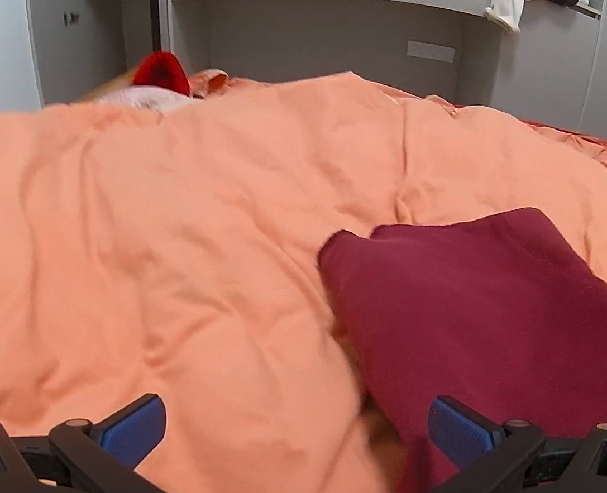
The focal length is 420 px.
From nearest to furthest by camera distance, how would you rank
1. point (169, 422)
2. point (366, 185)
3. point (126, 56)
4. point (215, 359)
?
point (169, 422) < point (215, 359) < point (366, 185) < point (126, 56)

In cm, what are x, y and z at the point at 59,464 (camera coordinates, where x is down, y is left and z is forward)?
(5.0, 5.8, 7.6)

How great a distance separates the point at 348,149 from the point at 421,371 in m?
0.37

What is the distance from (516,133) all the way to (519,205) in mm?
241

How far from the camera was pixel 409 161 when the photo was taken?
0.50m

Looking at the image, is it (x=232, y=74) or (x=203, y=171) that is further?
(x=232, y=74)

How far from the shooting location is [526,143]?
57.7 cm

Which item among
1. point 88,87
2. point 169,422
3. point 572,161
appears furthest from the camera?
point 88,87

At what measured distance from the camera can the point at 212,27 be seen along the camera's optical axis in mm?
1938

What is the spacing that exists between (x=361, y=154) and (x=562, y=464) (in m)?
0.47

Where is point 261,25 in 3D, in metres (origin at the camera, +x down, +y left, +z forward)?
(-1.150, 0.209, 1.925)

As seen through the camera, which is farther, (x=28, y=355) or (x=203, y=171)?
(x=203, y=171)

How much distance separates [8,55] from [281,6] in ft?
4.25

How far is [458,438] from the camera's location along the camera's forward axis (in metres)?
0.11

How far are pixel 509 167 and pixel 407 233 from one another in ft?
0.84

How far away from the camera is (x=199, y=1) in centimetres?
171.5

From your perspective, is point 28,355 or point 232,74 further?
point 232,74

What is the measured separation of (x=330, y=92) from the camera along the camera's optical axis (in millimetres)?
608

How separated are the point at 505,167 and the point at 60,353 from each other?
54.0 cm

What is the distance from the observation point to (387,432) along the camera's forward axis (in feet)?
0.68

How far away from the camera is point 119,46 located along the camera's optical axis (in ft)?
6.47

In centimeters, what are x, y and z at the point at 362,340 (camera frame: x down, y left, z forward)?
(5.7, -3.6, 24.6)

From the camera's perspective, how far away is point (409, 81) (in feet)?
6.79
